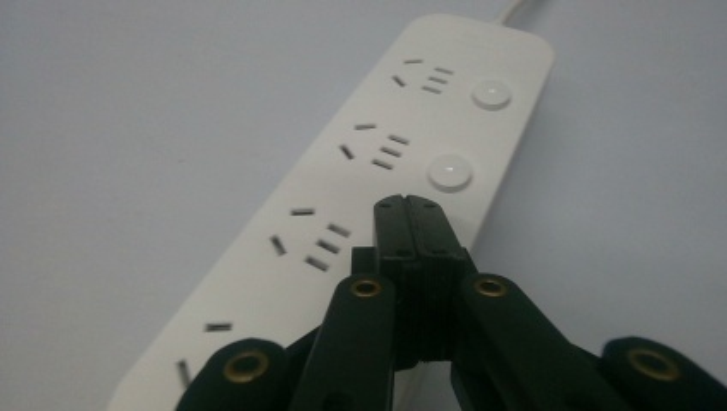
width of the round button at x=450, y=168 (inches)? Maybe 0.5 in.
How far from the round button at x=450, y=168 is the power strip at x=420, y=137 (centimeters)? Estimated: 1.9 cm.
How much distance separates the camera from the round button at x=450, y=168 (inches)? About 4.9 in.
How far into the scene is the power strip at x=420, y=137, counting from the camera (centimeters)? Around 13.6 cm.
